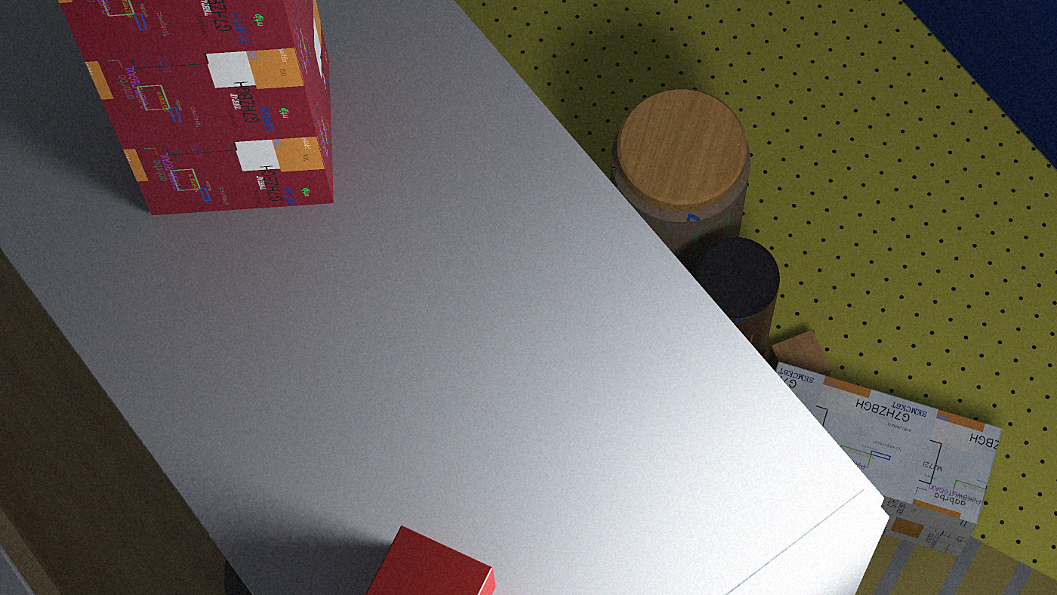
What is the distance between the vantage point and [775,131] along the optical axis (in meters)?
1.51

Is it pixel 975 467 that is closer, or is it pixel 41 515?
pixel 41 515

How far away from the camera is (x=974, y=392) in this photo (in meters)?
1.43

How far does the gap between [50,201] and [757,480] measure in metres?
0.31

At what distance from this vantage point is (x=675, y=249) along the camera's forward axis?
4.510 feet

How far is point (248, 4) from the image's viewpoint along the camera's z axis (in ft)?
2.43

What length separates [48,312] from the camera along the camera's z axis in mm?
873

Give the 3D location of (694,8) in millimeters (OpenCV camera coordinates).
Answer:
(117, -203, 1544)

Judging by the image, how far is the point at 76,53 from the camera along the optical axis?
0.92m

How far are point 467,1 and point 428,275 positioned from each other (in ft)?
2.31

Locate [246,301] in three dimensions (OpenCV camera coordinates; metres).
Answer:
(-0.112, 0.002, 0.873)

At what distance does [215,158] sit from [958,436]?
641 millimetres

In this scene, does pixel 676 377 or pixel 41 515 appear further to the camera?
pixel 41 515

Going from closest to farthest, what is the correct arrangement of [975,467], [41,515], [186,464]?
[186,464] → [41,515] → [975,467]

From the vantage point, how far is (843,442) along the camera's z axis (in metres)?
1.34

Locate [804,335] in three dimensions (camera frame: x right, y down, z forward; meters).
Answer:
(0.178, 0.025, 1.417)

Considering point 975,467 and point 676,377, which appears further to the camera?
point 975,467

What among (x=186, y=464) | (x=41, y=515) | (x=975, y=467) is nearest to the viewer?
(x=186, y=464)

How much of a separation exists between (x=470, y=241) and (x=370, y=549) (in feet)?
0.43

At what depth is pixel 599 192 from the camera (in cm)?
88.7

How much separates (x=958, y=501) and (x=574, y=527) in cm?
54.7

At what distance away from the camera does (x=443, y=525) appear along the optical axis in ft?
2.74

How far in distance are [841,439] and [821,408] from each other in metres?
0.02
